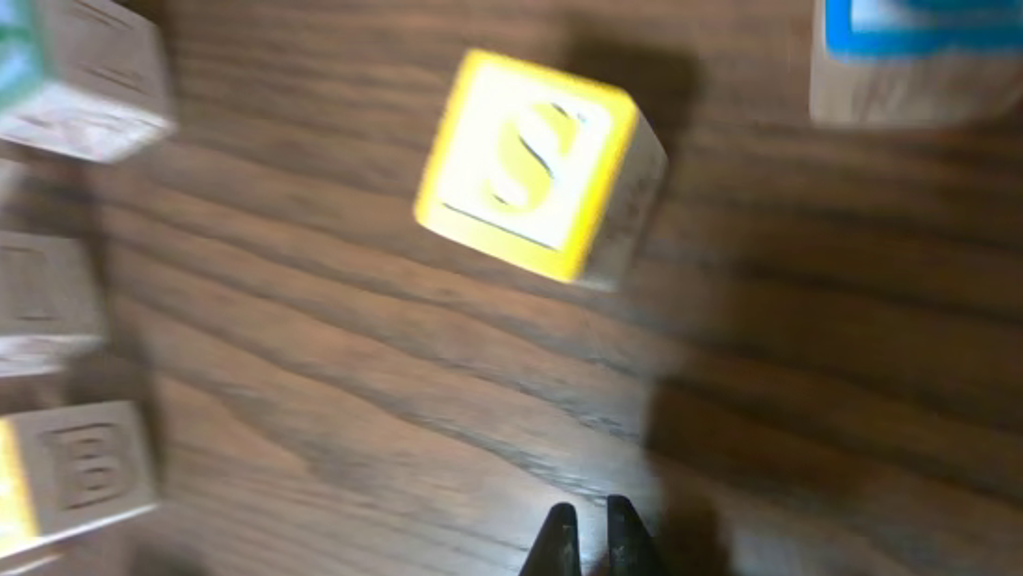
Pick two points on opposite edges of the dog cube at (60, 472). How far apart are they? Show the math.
Real size: about 3.0 cm
Edges: (51, 410), (70, 534)
Apparent size = sqrt((70 - 51)^2 + (534 - 410)^2) = 125 px
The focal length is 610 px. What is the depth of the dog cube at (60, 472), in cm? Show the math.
Depth = focal length * real size / apparent size = 610 * 3.0 / 125 = 14.6 cm
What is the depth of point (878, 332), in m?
0.11
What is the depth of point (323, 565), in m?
0.14
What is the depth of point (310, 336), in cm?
14.5
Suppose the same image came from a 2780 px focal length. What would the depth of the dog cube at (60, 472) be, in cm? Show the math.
Depth = focal length * real size / apparent size = 2780 * 3.0 / 125 = 66.7 cm
